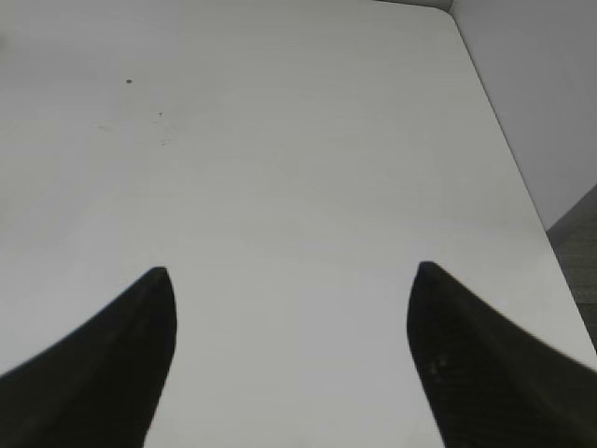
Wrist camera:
Prompt: Where along the depth axis is the point at (472, 375), counting from the camera?
Response: 8.7 cm

Prompt: does the camera sit more than 19 cm from the point at (200, 233)
Response: Yes

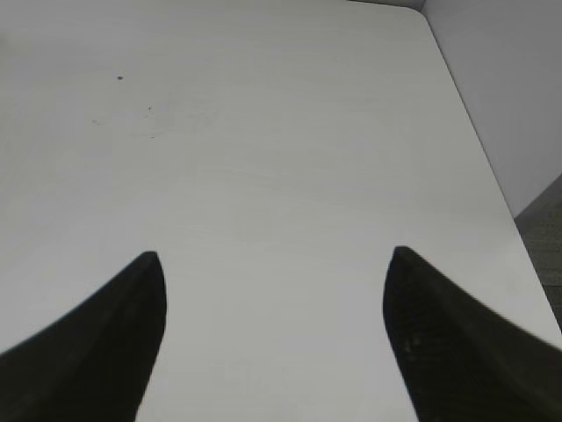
Prompt: Where along the depth axis is the point at (498, 311), counting from the camera?
Response: 36.2 cm

Prompt: does the camera sit more than 90 cm from the point at (363, 64)
Response: No

